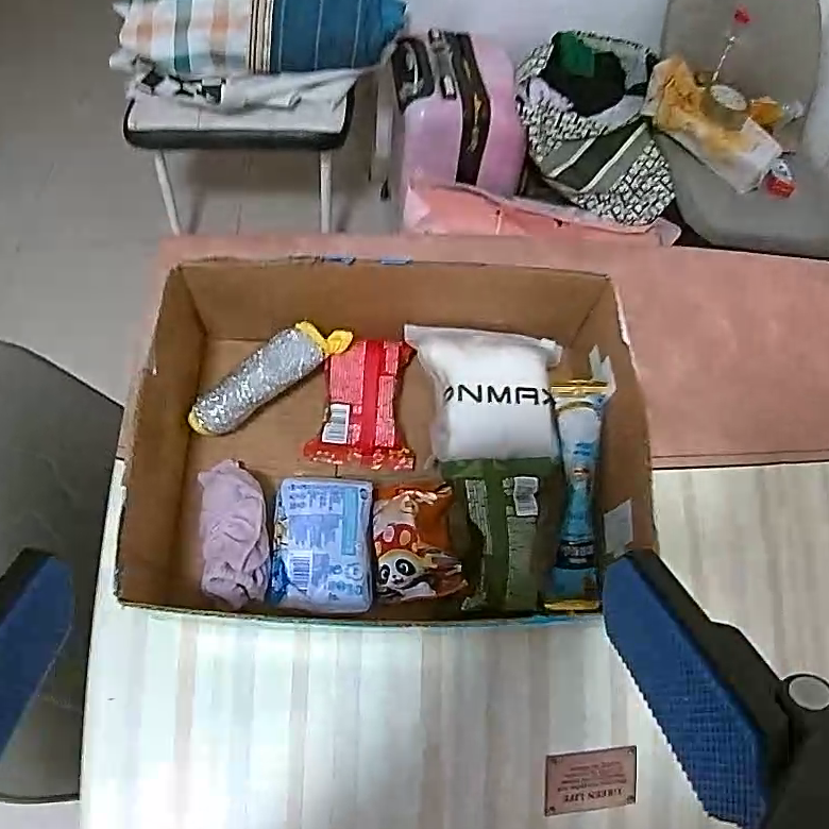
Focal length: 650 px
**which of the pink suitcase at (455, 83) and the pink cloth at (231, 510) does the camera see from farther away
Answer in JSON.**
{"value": "pink suitcase"}

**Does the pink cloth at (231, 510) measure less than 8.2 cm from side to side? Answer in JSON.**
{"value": true}

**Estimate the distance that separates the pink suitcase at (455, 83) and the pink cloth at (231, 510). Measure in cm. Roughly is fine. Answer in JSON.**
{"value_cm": 92}

